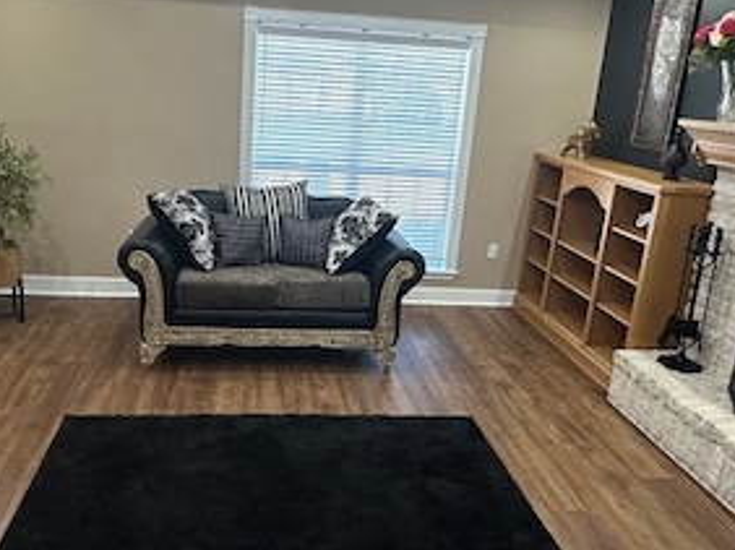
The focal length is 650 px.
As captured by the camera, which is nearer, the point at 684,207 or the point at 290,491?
the point at 290,491

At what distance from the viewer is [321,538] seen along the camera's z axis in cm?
240

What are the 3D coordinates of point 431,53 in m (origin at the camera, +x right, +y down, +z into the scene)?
(0.44, -1.61, 4.73)

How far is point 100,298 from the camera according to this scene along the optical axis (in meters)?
4.68

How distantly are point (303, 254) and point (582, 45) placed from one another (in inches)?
106

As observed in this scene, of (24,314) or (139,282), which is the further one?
(24,314)

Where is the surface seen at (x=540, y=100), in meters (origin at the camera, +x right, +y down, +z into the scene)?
(1.26, -1.31, 4.96)

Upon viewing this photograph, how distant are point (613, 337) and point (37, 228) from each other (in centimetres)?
396

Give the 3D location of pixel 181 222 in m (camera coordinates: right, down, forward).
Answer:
(-1.09, -0.31, 3.69)

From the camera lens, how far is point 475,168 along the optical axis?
5.01m

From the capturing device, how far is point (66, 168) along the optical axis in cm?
446

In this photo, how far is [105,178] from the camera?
4.53m

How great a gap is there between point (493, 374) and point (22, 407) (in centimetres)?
259

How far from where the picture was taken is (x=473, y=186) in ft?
16.6

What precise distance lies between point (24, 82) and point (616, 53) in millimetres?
4141

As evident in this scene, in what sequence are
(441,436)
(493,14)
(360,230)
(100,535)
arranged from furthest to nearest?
(493,14)
(360,230)
(441,436)
(100,535)

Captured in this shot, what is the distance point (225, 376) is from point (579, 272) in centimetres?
259

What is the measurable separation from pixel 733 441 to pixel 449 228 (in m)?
2.70

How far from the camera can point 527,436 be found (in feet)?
10.7

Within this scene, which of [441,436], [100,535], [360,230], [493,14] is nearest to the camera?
[100,535]

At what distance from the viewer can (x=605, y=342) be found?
4131 mm

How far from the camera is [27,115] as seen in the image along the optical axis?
4.31 m

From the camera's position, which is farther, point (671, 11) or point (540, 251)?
point (540, 251)
